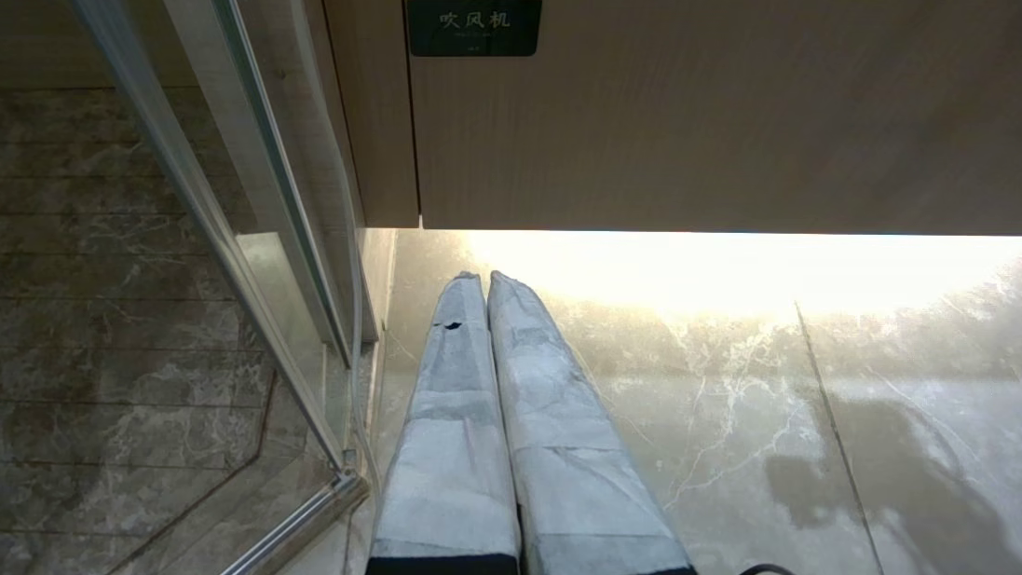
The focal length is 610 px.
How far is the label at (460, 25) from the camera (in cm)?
43.4
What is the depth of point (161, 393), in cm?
70.9
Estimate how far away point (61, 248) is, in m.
0.823
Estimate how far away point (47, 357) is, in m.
0.736
